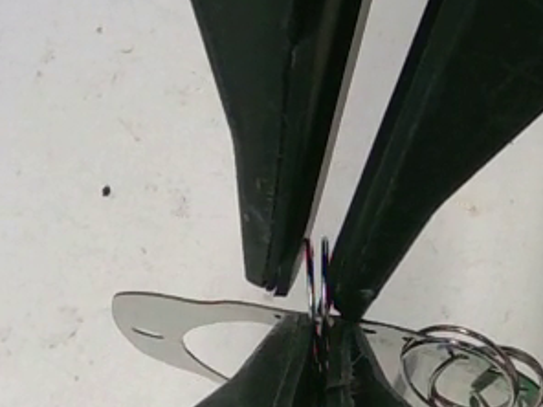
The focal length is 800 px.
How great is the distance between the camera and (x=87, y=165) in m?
0.47

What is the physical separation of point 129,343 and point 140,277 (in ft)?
0.12

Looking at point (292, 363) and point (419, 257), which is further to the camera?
point (419, 257)

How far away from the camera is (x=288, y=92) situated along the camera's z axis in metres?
0.10

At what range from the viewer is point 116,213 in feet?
1.46

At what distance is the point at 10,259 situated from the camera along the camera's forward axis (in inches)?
17.79

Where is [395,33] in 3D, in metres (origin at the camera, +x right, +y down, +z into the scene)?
(0.070, -0.095, 0.446)

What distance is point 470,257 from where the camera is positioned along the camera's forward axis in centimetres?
37.2

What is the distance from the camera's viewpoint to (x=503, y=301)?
1.171 feet

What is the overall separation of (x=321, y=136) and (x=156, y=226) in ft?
1.06

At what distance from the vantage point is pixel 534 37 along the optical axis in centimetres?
8.3

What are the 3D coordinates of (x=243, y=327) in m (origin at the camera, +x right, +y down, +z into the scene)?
(-0.013, 0.061, 0.390)

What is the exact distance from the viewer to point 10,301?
439mm

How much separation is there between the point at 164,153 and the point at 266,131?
1.151 feet

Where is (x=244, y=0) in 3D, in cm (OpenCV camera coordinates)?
(-0.3, -2.3, 9.3)

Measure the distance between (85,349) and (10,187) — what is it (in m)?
0.12

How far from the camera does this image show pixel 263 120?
10.8cm

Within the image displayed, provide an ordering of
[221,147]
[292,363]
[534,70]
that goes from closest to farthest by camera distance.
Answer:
[534,70]
[292,363]
[221,147]

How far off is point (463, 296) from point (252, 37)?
289mm

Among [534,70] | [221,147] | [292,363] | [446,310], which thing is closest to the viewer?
[534,70]

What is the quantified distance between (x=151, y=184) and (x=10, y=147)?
10.1 cm

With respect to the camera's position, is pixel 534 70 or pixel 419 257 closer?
pixel 534 70
